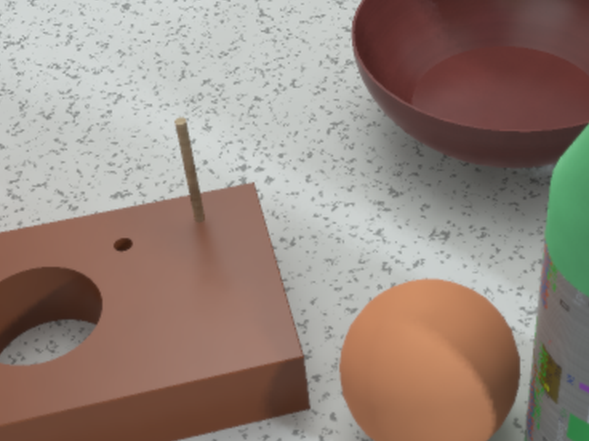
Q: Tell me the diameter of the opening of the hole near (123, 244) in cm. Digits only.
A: 0.8
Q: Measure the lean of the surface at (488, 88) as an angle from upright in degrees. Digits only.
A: 90
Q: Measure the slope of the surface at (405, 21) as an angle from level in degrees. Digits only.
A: 56
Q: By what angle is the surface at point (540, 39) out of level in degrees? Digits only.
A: 41
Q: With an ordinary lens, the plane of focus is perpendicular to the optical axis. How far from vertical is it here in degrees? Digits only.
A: 44
